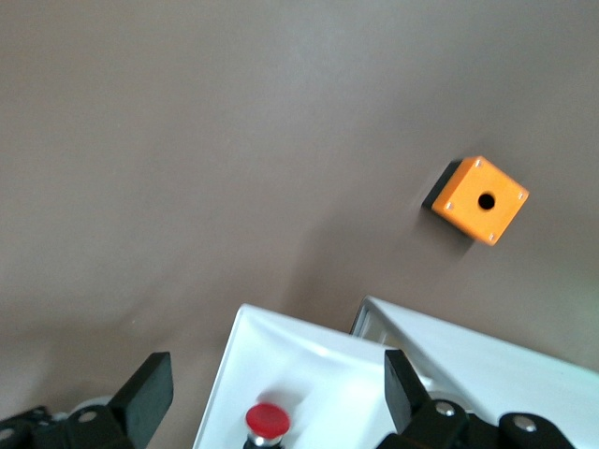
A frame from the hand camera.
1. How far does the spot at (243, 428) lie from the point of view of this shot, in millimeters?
The camera is 322 mm from the spot at (243, 428).
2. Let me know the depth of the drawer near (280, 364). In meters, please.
Depth: 0.32 m.
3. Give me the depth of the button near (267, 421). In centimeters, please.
I'd say 30 cm.
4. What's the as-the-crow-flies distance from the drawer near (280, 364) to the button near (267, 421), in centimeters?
My estimate is 5 cm.
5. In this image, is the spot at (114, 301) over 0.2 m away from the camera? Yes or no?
Yes
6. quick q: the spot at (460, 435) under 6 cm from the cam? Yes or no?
No
